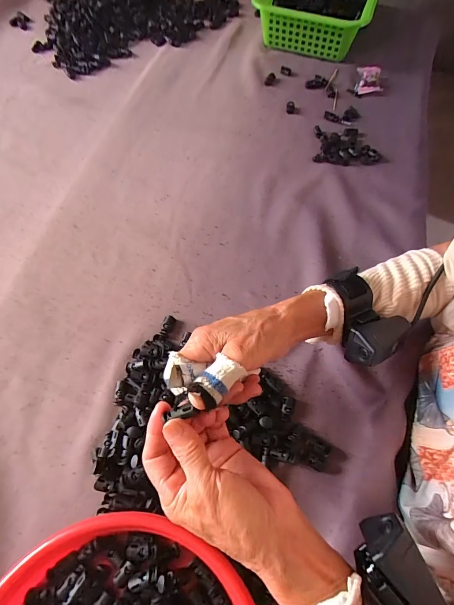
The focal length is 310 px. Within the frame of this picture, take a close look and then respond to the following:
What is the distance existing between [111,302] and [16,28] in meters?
0.70

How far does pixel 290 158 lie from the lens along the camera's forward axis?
522 mm

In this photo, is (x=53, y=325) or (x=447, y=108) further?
(x=447, y=108)

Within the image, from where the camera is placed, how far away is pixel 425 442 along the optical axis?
29.1 centimetres

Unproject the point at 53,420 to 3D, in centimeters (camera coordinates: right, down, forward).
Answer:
(-19.2, 13.2, 36.0)

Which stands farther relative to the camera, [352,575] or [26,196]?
[26,196]

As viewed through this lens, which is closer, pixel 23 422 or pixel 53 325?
pixel 23 422

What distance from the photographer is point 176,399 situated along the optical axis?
25.0 centimetres

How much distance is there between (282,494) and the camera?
0.23 meters

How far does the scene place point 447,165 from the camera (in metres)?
1.36

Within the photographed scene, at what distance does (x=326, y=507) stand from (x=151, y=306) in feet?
0.99

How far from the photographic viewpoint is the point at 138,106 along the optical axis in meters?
0.58

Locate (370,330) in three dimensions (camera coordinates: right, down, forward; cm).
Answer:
(12.9, 2.5, 27.5)

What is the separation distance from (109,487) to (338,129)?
62.3cm

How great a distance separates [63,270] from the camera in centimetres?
43.9

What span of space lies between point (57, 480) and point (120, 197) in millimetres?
382

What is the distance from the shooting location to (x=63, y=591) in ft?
0.94

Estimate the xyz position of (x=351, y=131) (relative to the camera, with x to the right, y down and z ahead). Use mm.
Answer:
(217, -296, 540)

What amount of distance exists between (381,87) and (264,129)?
24.7 centimetres

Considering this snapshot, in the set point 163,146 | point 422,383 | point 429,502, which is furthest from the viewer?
point 163,146

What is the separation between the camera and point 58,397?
0.37 metres

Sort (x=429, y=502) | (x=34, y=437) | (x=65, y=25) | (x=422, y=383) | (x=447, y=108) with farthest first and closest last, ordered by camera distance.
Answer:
(x=447, y=108) → (x=65, y=25) → (x=34, y=437) → (x=422, y=383) → (x=429, y=502)

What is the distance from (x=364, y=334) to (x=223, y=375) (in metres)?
0.13
